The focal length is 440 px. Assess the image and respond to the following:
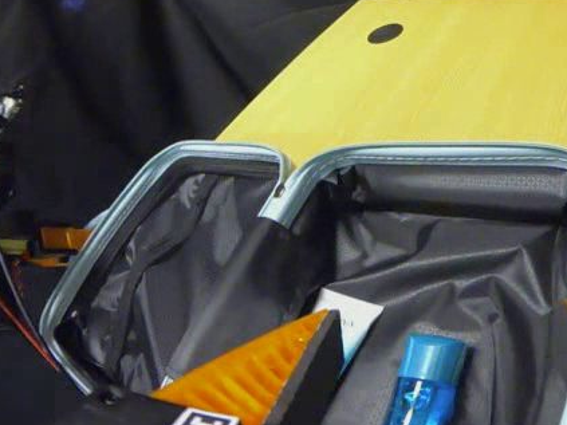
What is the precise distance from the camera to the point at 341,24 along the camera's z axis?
661 mm

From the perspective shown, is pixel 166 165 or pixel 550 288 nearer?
pixel 550 288

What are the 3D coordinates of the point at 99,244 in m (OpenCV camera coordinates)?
(-0.220, 0.051, 0.475)

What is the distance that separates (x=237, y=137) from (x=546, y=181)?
466 millimetres

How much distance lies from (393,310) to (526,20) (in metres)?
0.427

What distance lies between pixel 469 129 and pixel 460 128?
0.037 ft

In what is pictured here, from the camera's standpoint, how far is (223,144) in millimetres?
450

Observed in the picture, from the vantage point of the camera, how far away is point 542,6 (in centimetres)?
41.8

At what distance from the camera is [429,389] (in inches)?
9.53

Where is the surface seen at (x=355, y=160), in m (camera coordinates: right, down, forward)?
(0.057, -0.047, 0.334)

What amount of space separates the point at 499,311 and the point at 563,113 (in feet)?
0.739

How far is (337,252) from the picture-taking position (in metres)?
0.363

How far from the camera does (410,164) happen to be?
307mm

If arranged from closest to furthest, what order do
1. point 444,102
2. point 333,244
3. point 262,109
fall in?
point 333,244
point 444,102
point 262,109

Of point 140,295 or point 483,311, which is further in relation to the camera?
point 140,295

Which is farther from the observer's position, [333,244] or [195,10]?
[195,10]

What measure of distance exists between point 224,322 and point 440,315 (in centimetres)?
15.5

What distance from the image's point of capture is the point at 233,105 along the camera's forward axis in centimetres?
98.4

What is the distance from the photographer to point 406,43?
528mm

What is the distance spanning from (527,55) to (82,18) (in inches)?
31.97

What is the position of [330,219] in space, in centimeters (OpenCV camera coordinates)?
(3.9, 0.6, 36.4)

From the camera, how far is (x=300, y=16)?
2.443ft

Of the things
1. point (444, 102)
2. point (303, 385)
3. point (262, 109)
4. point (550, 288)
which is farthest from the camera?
point (262, 109)
